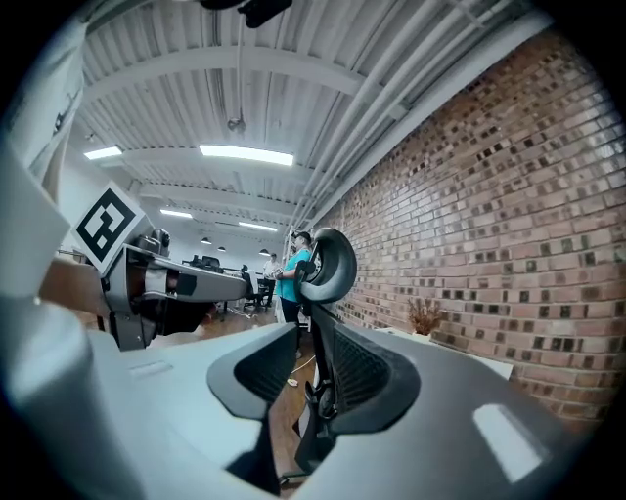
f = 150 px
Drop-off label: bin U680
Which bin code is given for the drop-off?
U680
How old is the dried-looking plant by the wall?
Can't tell from the photo
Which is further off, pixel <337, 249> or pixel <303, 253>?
Pixel <303, 253>.
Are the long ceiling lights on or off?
On
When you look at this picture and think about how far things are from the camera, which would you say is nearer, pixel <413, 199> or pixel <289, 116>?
Going with pixel <413, 199>.
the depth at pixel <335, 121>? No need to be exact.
Depth: 1456 millimetres.
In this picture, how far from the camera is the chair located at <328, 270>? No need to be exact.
Depth: 368 millimetres.
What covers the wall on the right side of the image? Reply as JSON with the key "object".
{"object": "bricks"}
